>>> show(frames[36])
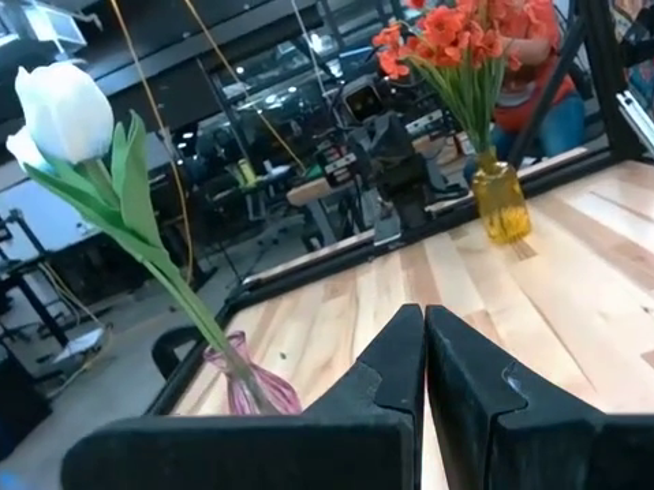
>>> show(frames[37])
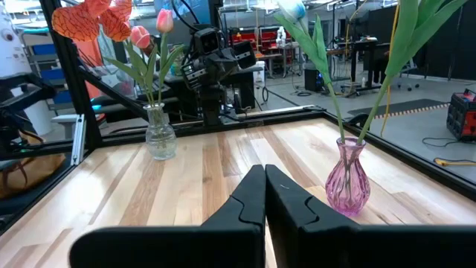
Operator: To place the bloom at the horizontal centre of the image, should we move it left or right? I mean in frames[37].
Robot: Right.
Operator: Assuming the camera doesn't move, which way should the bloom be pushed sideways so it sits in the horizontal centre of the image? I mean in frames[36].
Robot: Right.
